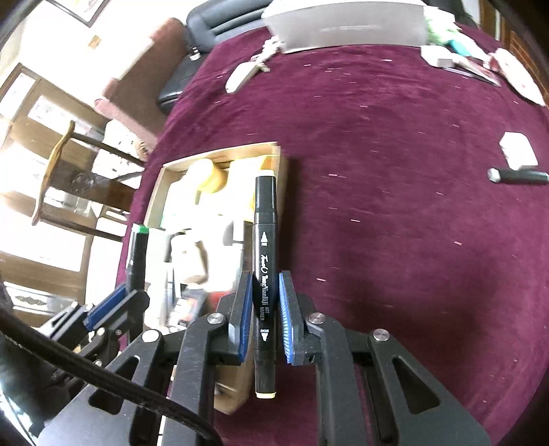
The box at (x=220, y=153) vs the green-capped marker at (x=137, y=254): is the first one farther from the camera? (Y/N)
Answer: Y
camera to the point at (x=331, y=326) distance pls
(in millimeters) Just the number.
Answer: 74
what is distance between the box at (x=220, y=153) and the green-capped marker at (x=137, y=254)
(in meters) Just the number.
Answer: 0.154
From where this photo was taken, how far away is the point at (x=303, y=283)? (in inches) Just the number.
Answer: 7.6
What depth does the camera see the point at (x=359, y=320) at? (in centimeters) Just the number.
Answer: 16.2
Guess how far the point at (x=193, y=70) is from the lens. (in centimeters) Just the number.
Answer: 103.4
